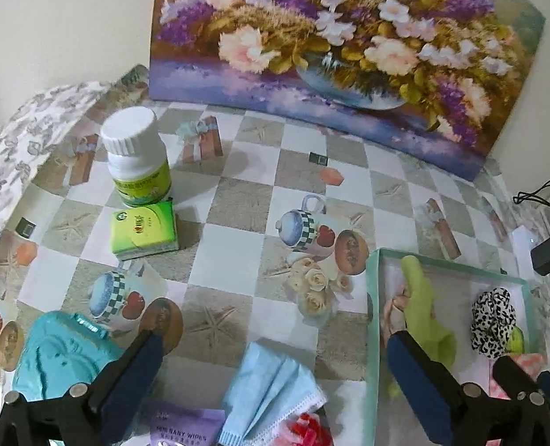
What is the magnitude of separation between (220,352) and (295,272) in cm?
10.2

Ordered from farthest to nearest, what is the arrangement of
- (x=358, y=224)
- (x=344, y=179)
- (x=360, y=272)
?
(x=344, y=179) → (x=358, y=224) → (x=360, y=272)

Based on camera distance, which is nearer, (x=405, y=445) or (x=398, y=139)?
(x=405, y=445)

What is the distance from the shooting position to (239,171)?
316mm

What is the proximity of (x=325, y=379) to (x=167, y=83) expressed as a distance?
44.7 cm

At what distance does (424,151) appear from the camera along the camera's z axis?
0.40 meters

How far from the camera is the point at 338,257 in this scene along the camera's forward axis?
0.893 ft

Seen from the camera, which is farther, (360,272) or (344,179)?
(344,179)

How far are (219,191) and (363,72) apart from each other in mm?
265

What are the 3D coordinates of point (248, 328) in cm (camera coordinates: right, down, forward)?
(-2.3, 9.0, 21.8)

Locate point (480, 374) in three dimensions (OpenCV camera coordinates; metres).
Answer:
(0.244, 0.168, 0.212)

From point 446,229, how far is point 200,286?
323mm

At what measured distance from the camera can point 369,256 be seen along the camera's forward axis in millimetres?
261

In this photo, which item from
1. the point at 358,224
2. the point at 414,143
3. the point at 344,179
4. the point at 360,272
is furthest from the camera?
the point at 414,143

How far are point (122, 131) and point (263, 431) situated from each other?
0.26 meters

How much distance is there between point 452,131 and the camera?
363 millimetres

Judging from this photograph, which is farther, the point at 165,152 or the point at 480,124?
the point at 480,124

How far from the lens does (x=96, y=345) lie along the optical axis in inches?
4.52

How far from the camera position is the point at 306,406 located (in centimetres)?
17.0

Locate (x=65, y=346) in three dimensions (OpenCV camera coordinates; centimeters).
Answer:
(-12.0, 6.5, 10.8)

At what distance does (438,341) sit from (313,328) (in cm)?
11.1

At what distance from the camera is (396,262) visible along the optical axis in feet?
0.86

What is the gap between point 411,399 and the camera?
7.4 cm
